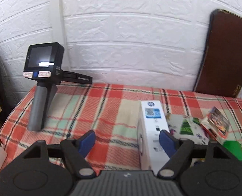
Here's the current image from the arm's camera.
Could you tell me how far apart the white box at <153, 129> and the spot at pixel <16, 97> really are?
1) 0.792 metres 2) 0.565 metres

2

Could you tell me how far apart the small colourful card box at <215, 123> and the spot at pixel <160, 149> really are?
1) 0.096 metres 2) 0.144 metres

2

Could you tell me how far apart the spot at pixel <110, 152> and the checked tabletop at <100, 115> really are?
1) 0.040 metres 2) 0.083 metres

2

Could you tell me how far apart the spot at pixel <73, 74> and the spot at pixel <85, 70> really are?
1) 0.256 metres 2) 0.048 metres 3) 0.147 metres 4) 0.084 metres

4

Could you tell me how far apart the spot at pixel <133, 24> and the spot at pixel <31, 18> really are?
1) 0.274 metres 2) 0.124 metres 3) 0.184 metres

1

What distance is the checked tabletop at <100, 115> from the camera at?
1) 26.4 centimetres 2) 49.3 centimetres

1

